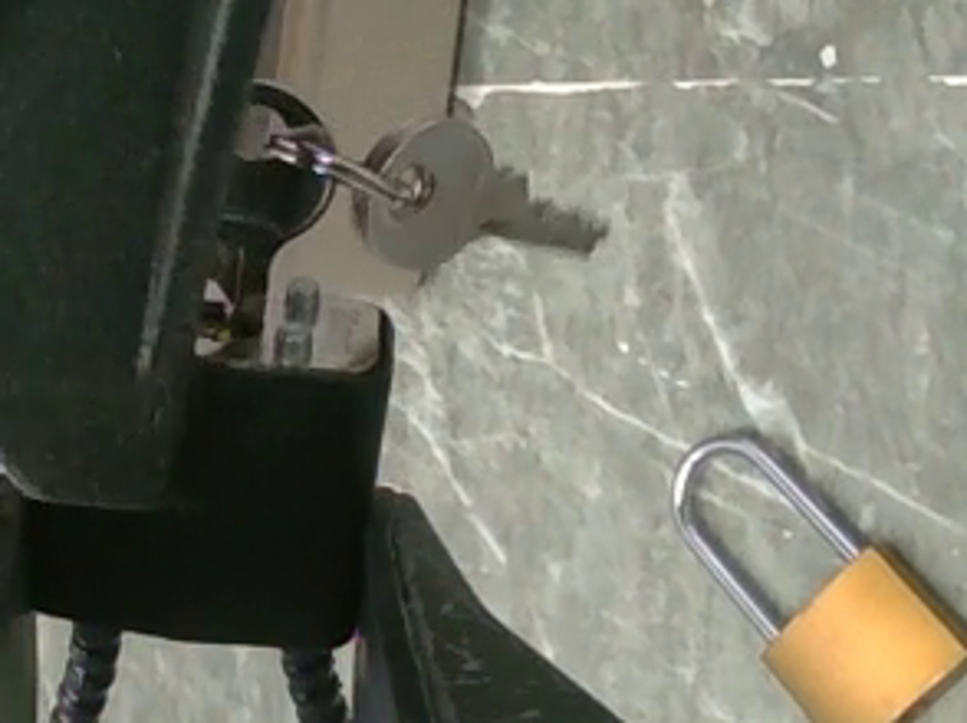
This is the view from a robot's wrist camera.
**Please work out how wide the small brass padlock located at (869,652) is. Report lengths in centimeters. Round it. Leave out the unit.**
5

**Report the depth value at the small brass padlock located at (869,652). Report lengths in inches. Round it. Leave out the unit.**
17

